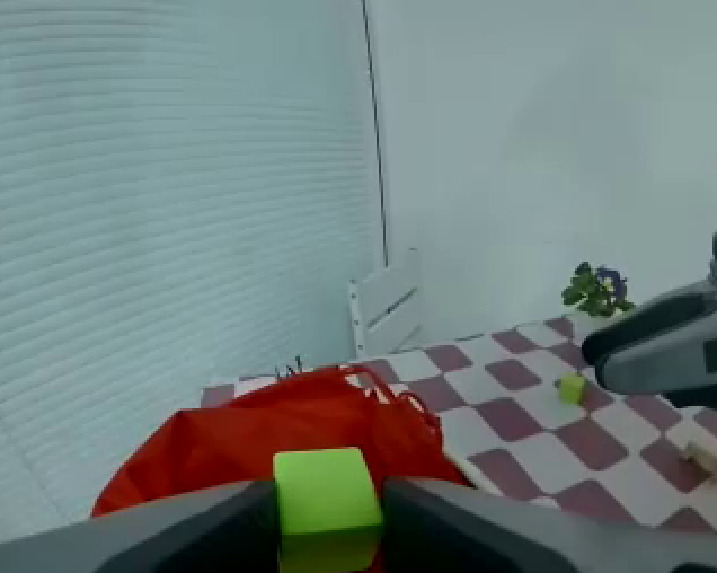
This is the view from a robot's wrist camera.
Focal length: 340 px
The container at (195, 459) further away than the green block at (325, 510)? Yes
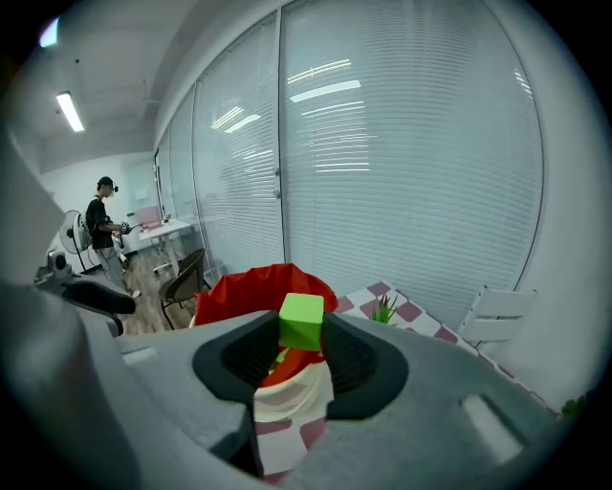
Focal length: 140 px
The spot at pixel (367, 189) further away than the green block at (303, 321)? Yes
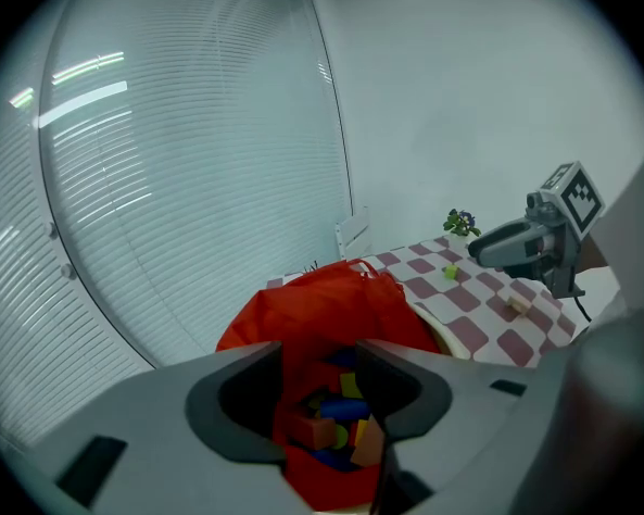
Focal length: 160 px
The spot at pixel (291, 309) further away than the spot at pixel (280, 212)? No
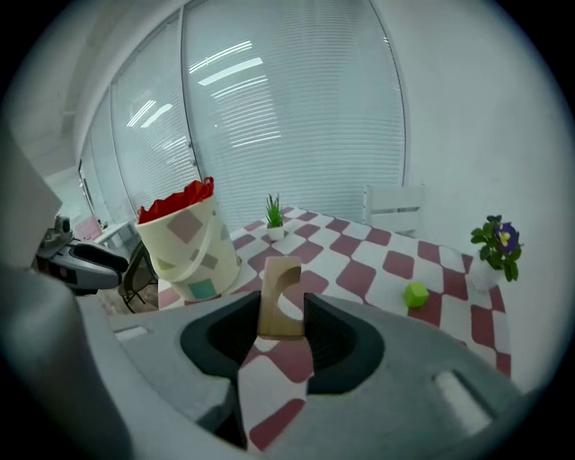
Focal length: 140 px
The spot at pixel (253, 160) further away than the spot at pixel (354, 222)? Yes
